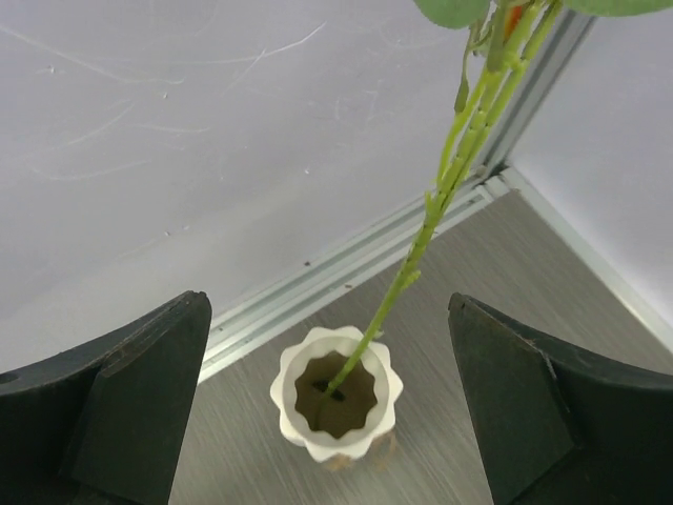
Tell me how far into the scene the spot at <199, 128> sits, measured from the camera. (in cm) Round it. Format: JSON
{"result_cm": 27}
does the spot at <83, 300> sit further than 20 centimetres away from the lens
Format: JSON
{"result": true}
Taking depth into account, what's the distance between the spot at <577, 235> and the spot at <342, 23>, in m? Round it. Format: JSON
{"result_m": 0.44}
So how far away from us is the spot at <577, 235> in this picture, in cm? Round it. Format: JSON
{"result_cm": 54}
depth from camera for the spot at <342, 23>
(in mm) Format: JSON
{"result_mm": 262}
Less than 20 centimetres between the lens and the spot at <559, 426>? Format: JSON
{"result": true}
